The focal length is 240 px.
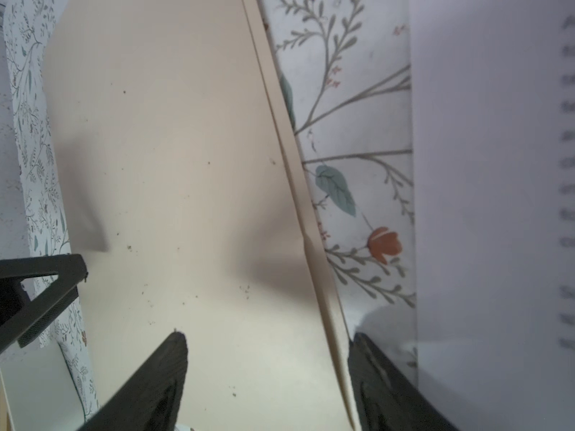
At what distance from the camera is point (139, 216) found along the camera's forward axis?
6.14 inches

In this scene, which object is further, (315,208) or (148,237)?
(148,237)

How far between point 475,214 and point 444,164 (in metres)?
0.017

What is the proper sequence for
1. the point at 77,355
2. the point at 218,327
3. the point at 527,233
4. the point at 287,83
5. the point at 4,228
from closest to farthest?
the point at 527,233 → the point at 287,83 → the point at 218,327 → the point at 77,355 → the point at 4,228

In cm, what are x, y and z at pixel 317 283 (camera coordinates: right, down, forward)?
(1.2, 2.7, 10.4)

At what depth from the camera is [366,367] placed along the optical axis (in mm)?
83

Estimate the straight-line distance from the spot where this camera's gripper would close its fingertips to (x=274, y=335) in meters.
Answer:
0.022

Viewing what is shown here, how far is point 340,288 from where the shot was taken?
0.101m

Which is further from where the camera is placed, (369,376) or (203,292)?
(203,292)

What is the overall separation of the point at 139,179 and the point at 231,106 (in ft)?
0.287

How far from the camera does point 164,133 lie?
13.5cm

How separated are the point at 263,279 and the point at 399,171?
0.239ft

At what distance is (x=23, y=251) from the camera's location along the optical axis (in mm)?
428

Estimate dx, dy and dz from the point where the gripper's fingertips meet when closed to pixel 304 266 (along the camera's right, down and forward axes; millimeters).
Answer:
(16, -28, 11)

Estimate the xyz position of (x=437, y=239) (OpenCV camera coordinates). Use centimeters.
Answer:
(4.8, 0.7, 8.3)

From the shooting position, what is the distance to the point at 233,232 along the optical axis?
4.73 inches

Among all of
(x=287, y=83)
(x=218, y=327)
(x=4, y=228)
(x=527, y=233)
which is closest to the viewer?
(x=527, y=233)

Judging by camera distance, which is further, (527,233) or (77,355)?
(77,355)

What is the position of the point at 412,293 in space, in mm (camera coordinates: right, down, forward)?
(43, 25, 88)

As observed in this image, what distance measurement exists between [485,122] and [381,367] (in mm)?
74

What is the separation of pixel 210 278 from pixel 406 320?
0.308 feet

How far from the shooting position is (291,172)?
105 millimetres

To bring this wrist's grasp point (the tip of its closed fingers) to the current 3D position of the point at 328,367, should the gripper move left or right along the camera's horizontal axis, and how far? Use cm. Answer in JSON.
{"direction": "right", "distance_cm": 2.6}

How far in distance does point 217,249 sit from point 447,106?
0.110 meters

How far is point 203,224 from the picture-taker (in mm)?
127

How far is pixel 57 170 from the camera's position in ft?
0.819

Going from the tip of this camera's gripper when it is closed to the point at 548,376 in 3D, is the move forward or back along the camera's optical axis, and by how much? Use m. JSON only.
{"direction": "back", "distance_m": 0.021}
